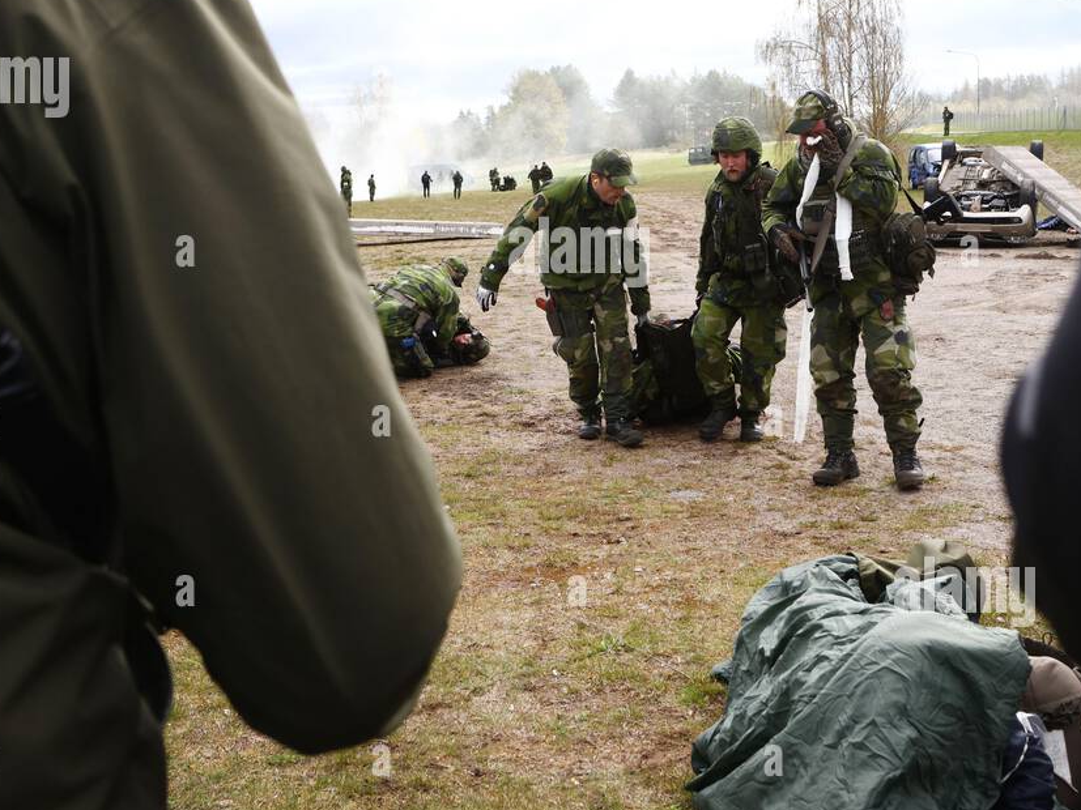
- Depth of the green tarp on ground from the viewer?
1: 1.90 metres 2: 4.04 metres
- 2
